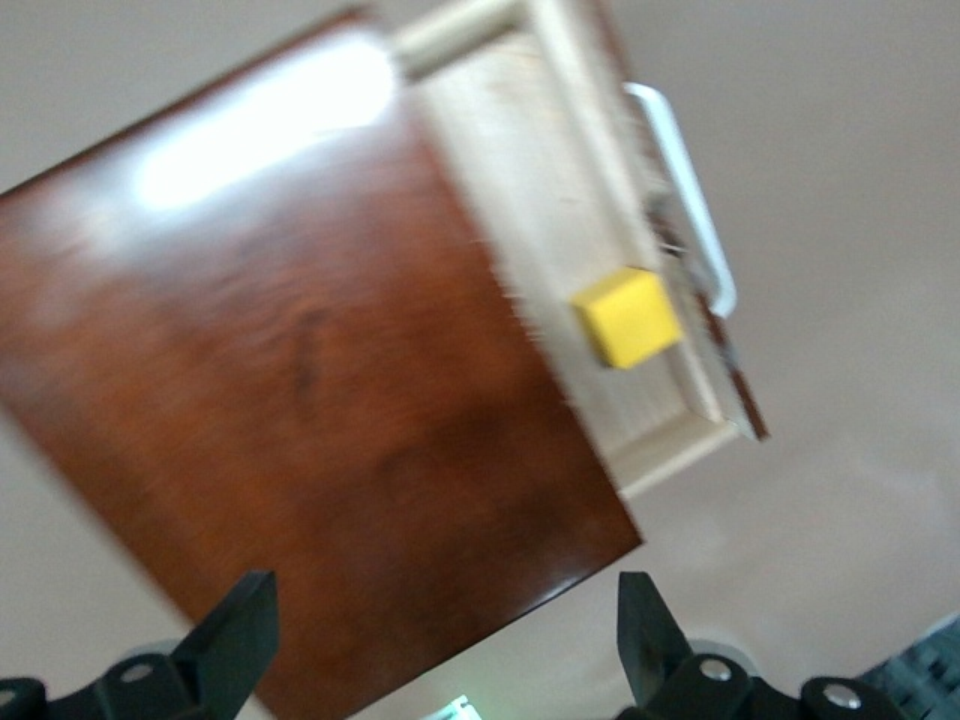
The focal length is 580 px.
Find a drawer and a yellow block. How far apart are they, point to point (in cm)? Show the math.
Drawer: at (555, 195), depth ~ 39.0 cm
Yellow block: at (627, 317), depth ~ 38.5 cm
Offset across the image ~ 9.4 cm
Depth offset = 39.0 - 38.5 = 0.5 cm
Straight-line distance = sqrt(offset across the image**2 + depth offset**2) = sqrt(9.4**2 + 0.5**2) = 9.4 cm
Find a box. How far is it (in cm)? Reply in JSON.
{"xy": [300, 405], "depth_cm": 31.0}
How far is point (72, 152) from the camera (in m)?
0.44
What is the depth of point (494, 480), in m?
0.34
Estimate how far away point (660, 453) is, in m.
0.42
